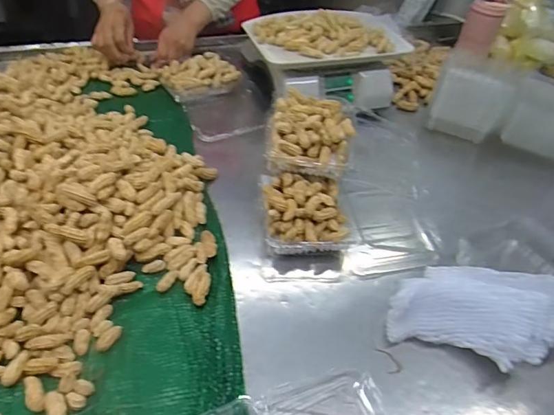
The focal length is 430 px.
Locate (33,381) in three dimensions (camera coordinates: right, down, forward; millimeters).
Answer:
(-256, 183, 435)

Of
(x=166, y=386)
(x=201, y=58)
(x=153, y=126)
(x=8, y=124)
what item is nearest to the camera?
(x=166, y=386)

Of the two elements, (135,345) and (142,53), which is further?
(142,53)

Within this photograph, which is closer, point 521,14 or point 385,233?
point 385,233

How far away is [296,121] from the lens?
0.651m

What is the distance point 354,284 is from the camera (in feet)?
1.941

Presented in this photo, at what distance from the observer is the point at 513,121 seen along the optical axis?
0.795m

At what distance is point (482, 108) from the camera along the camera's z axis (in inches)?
32.05

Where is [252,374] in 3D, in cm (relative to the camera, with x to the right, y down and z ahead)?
(-2.8, 18.5, 47.3)

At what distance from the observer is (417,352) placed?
1.715ft

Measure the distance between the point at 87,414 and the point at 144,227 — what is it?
0.235 m

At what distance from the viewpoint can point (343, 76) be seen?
837mm

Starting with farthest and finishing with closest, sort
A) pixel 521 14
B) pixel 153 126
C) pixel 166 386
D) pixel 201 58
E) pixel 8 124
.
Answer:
pixel 521 14
pixel 201 58
pixel 153 126
pixel 8 124
pixel 166 386

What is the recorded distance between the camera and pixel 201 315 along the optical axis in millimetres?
511

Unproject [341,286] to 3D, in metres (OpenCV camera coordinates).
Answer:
(0.086, 0.107, 0.583)

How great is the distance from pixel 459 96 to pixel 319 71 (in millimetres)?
269

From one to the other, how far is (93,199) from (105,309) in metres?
0.151

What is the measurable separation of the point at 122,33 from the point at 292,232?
625mm

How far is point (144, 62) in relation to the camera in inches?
38.45

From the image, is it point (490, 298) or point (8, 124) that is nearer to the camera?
point (490, 298)

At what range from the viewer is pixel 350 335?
526mm

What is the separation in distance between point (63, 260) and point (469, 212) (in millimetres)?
591

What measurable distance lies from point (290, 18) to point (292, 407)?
2.486ft
